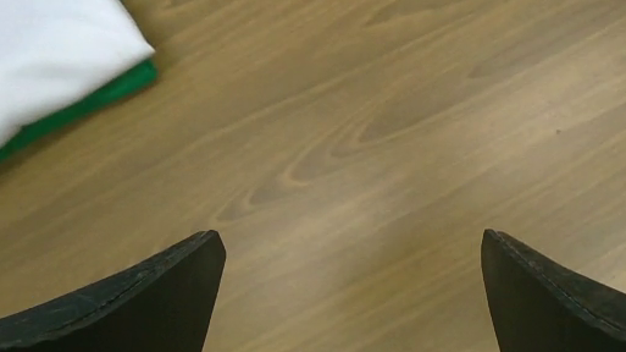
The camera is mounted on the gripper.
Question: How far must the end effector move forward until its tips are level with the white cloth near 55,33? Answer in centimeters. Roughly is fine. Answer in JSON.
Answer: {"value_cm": 20}

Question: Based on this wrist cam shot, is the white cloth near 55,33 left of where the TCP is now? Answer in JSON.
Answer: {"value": true}

